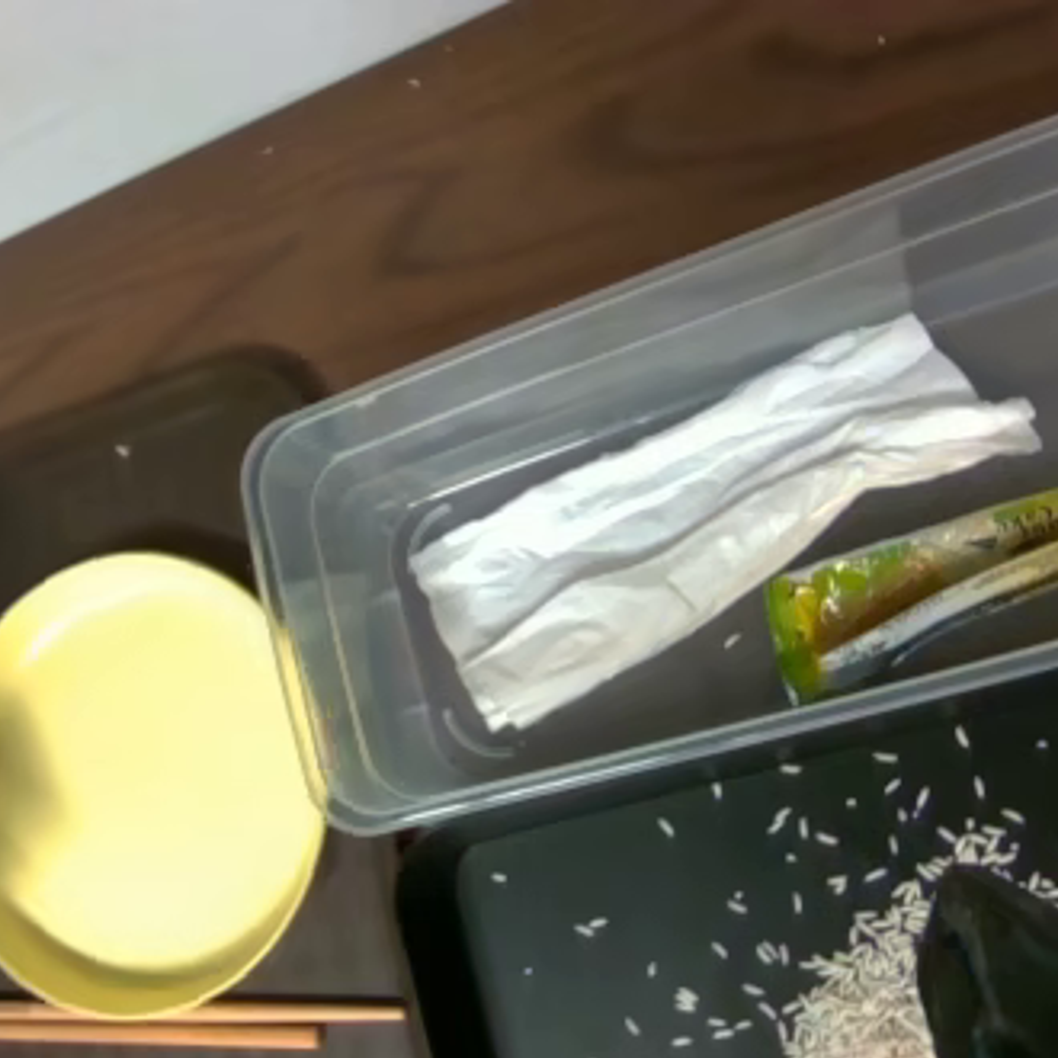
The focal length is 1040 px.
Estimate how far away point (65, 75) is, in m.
0.429
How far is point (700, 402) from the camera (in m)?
0.381
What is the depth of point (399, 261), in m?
0.441
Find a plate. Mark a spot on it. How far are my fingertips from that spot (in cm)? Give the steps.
Where the fingertips would meet: at (392, 954), depth ~ 9.5 cm
Plate: at (133, 787), depth ~ 44.0 cm
Ahead = object depth - fingertip depth = 44.0 - 9.5 = 34.5 cm
Right of the fingertips ~ -11.0 cm
Down from the fingertips ~ 5.6 cm
Total distance = sqrt(ahead**2 + right**2 + down**2) = sqrt(34.5**2 + (-11.0)**2 + 5.6**2) = 36.6 cm
